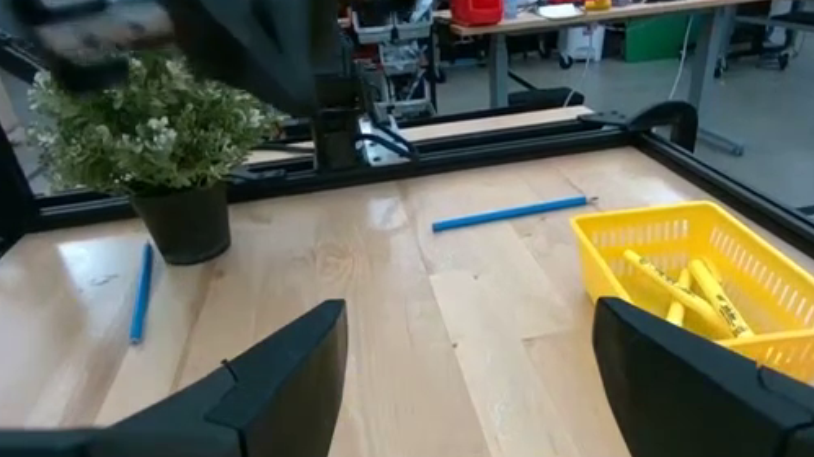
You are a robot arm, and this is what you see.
- If a horizontal line sweeps up the photo from its bottom edge, which would it touch first, the yellow pencil located at <685, 297> or the blue pencil located at <508, 212>?
= the yellow pencil
- Sweeping across the picture rightward, which of the blue pencil located at <508, 212> or the yellow pencil located at <685, 297> gets touched last?
= the yellow pencil
- Would `dist(the yellow pencil located at <685, 297>) > dist(the blue pencil located at <508, 212>)` evaluate to true, with dist measured from the camera?
= no
- Would moving the gripper right in the camera's view bring it closer to the blue pencil located at <508, 212>?
= yes
- Scanning this image right to left, as in Arabic, would you reach the yellow pencil located at <685, 297> before or after the centre?
= before
- If I poke the plant pot located at <181, 216> on its left side, will it slide toward the centre of the photo?
= yes
